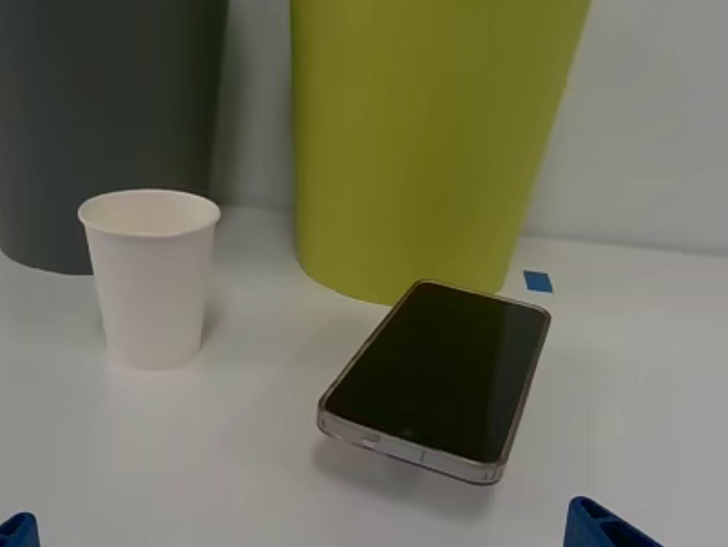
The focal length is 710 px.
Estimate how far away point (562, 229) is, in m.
0.62
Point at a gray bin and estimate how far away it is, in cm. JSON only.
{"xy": [71, 51], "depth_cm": 40.7}
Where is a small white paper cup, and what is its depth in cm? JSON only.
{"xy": [151, 268], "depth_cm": 35.1}
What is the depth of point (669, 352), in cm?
44.8
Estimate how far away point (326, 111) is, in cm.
43.8
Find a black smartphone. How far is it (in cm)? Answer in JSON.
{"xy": [450, 381], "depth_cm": 32.4}
